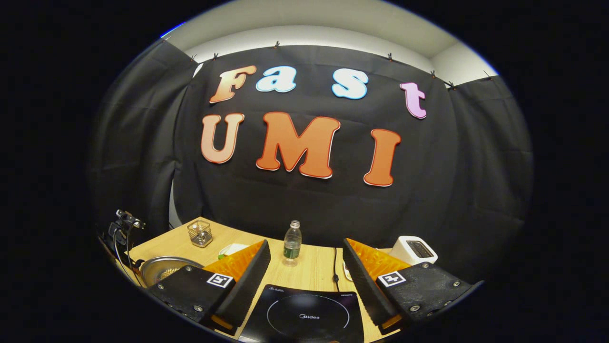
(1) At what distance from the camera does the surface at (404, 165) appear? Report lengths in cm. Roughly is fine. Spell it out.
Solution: Sixty-two centimetres
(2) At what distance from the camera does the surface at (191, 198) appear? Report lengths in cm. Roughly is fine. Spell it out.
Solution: Seventy-seven centimetres
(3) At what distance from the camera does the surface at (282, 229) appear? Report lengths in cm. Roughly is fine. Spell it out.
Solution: Seventy-two centimetres
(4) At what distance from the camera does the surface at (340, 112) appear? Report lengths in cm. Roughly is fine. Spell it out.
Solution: Sixty-three centimetres
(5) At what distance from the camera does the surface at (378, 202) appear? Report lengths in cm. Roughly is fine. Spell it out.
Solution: Sixty-six centimetres
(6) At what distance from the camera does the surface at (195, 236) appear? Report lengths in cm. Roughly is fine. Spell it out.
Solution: Forty-four centimetres
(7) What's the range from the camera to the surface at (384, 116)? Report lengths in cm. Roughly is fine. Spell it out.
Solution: Sixty-one centimetres
